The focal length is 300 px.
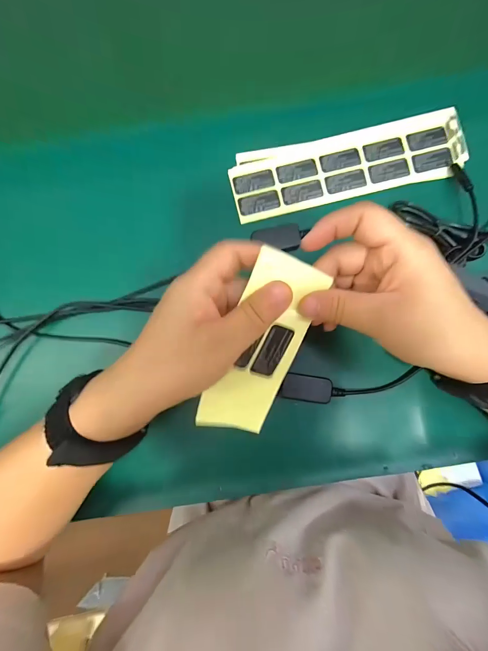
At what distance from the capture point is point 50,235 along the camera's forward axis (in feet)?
1.93

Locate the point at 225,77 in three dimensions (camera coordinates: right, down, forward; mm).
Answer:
(-44, -586, 709)

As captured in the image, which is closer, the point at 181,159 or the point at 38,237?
the point at 38,237

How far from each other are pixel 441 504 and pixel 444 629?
965 millimetres

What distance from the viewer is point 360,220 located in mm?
168

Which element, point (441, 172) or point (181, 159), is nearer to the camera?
point (441, 172)

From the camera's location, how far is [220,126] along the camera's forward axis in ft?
2.48

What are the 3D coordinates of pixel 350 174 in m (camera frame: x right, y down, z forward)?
(0.098, -0.139, 0.276)

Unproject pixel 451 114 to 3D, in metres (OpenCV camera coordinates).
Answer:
(0.192, -0.194, 0.277)

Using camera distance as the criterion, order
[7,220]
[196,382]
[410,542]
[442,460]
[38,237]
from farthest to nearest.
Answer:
1. [38,237]
2. [7,220]
3. [442,460]
4. [410,542]
5. [196,382]

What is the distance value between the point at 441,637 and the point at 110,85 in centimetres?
89.5

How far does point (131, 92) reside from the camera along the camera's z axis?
25.98 inches

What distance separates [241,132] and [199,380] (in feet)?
2.64

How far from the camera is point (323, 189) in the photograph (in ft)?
0.91

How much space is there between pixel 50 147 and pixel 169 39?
353mm

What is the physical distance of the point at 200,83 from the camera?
0.70 metres

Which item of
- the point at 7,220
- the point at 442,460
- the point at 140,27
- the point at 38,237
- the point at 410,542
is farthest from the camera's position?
the point at 140,27

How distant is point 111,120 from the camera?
652 millimetres

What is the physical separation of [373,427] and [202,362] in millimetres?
189

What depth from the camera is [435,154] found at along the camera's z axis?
0.900 ft

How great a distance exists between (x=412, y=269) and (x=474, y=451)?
0.19 meters

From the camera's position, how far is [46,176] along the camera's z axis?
0.57m

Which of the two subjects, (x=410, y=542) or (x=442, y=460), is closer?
(x=410, y=542)
